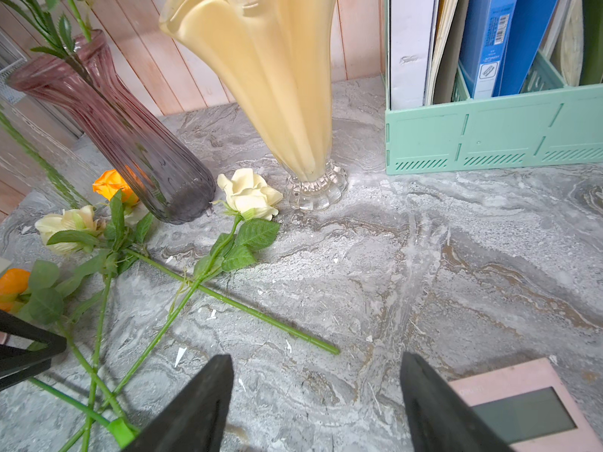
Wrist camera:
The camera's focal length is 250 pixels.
(1) Poking the green stem at x=40, y=383 so it drifts away from the cream bloom at x=253, y=198: right or left side, as the camera sees it?
Solution: right
(2) If I crop the image to keep only what lies right of the gripper, will the pale yellow vase at x=261, y=41 still be in the crop?
Solution: no
(3) Taking image rows numbered from the top, is the row of the pale yellow vase at x=261, y=41 minus the row of the green stem at x=40, y=383 positive or negative?
Solution: negative
(4) If the cream bloom at x=253, y=198 were moved to exactly where the pale yellow vase at x=261, y=41 is, would it look smaller in the photo?
Solution: no
(5) If the column index for the green stem at x=40, y=383 were accidentally copied from the pale yellow vase at x=261, y=41, would it be too small or too large, with columns numbered left to right?
Solution: too large
